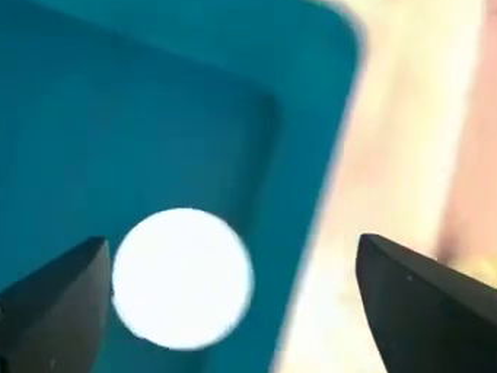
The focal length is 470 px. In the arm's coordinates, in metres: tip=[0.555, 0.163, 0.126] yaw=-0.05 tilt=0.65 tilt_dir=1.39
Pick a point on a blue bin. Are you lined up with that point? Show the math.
Blue bin: at (53, 83)
Going straight down, the gripper lands at: (203, 268)
Gap right in the image: about -0.066 m
Gap up in the image: about 0.096 m
Image right, in the arm's axes = (cos(yaw), sin(yaw)) = (cos(-0.05), sin(-0.05)) = (0.999, -0.050)
Image up, in the arm's axes = (-sin(yaw), cos(yaw)) = (0.050, 0.999)
Move = gap right * image right + gap up * image up = -0.066 * (0.999, -0.050) + 0.096 * (0.050, 0.999) = (-0.061, 0.099) m
New position = tip + move = (0.555, 0.163) + (-0.061, 0.099) = (0.494, 0.262) m
Length of the move = sqrt((-0.061)^2 + 0.099^2) = 0.116 m
Lined up (within 0.02 m)? 0.116 >= 0.02, so no
